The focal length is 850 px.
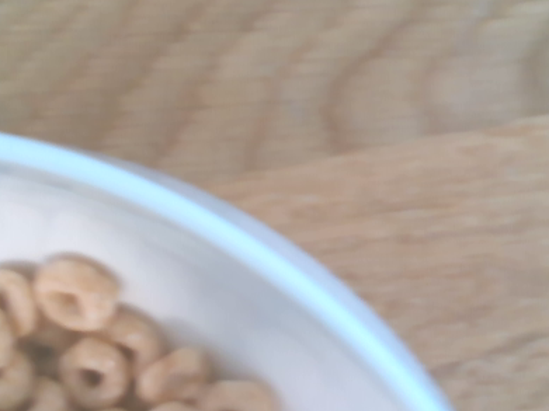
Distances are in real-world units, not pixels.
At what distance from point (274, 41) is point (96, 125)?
0.036 meters

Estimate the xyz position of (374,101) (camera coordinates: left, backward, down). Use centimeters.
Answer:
(-1.8, -15.2, -1.9)

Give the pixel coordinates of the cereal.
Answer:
(51, 392)

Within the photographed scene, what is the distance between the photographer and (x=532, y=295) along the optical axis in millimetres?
152

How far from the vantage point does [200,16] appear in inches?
6.02

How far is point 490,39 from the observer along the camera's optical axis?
15.2 cm

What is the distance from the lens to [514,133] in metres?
0.152

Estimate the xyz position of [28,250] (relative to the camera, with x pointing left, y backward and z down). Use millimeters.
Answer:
(43, -149, 8)

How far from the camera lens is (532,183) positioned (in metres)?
0.152

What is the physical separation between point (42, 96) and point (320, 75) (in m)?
0.051

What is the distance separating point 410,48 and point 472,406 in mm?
64

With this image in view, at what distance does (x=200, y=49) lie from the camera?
0.153m

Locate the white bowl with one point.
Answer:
(361, 407)

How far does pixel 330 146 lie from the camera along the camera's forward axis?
0.153 meters

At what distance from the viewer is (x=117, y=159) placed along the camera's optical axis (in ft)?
0.499

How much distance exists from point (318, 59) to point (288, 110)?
1.1cm
